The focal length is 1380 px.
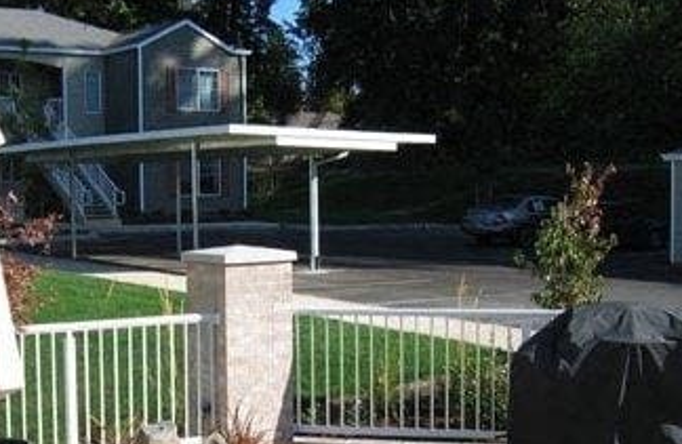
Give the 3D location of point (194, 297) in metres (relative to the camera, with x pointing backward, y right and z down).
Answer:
(-10.35, -1.10, 0.57)

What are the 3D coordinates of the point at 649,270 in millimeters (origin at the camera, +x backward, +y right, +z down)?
(-27885, 6120, 972)

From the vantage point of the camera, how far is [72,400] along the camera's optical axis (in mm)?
9017

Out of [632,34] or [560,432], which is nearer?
[560,432]

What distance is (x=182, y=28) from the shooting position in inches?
1683

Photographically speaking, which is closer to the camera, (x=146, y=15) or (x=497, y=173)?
(x=497, y=173)

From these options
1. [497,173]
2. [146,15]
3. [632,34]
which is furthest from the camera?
[146,15]

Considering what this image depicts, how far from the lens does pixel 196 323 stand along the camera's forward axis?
32.9 feet

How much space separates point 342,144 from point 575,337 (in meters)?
17.3

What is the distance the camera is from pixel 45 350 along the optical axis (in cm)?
1525

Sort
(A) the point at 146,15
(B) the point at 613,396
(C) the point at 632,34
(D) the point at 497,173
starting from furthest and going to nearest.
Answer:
(A) the point at 146,15 → (D) the point at 497,173 → (C) the point at 632,34 → (B) the point at 613,396

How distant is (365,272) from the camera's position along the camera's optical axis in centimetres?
2616

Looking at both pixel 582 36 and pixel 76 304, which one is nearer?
pixel 76 304

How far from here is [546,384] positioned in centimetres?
927

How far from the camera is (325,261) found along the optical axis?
28.7 meters

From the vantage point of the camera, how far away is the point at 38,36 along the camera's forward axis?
4121 cm

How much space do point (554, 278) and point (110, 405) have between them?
3.97m

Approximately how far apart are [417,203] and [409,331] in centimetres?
3377

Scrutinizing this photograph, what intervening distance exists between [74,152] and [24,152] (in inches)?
133

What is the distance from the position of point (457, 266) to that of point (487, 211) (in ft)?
19.9

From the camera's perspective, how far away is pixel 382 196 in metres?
50.4

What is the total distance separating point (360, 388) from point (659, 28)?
88.6 feet

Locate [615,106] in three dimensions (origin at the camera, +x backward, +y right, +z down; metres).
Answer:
(-38.08, 7.41, -3.12)
